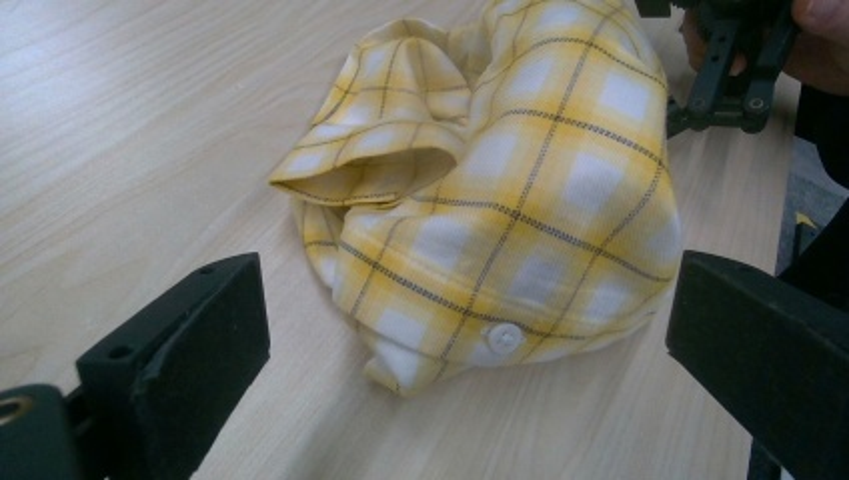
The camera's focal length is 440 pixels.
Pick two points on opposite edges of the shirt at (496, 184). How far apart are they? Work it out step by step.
Actual size ≈ 13.2 cm
Opposite edges: (300, 231), (666, 144)
Size in pixels = √((666 − 300)² + (231 − 144)²) = 376 px
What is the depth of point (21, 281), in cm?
15.4
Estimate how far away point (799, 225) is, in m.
1.144
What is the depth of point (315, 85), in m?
0.230
